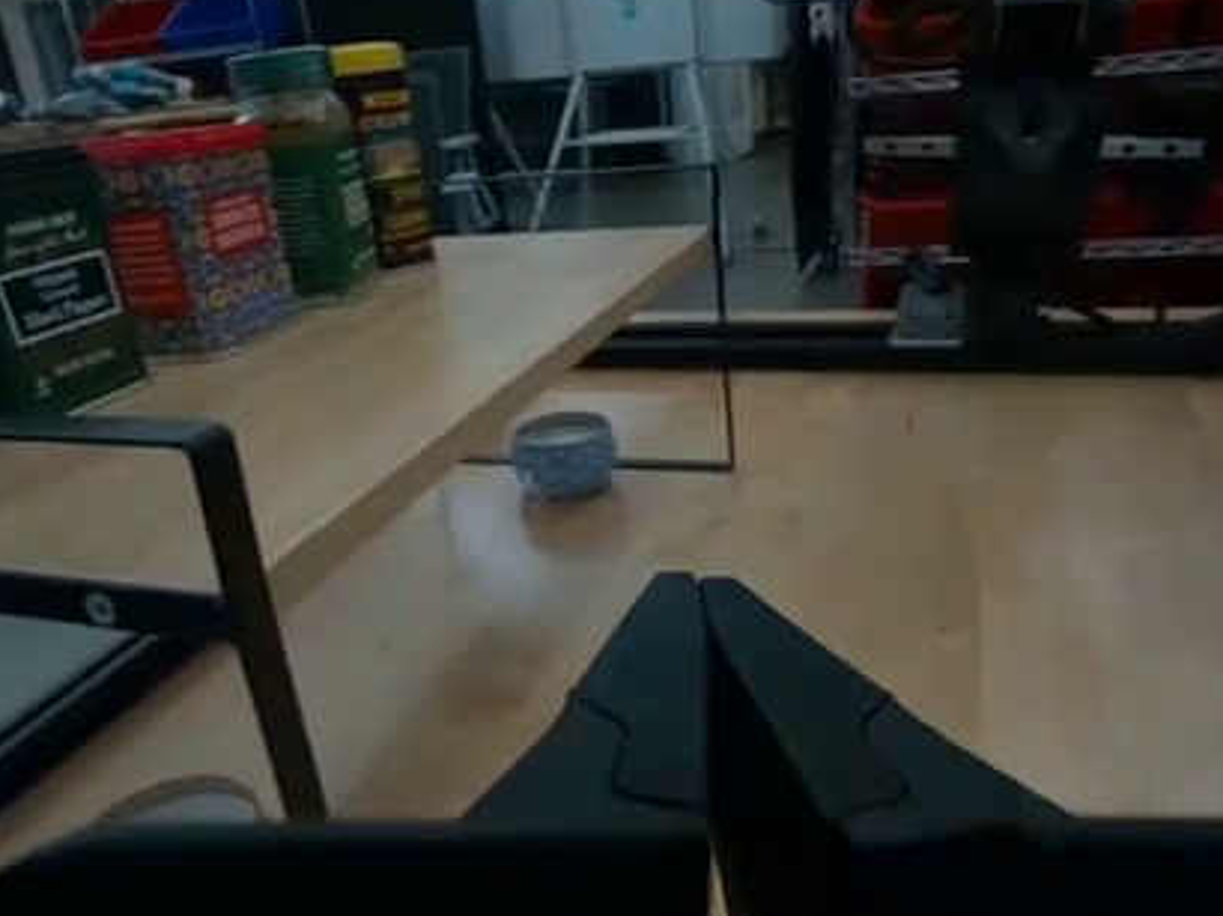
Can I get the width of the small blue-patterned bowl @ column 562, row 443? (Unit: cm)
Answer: 6.0 centimeters
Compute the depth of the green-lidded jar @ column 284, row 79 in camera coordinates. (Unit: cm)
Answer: 40.2 centimeters
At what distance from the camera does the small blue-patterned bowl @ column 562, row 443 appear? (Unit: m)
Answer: 0.569 meters
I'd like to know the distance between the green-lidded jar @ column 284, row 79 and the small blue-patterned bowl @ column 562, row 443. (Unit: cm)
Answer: 24.9 centimeters
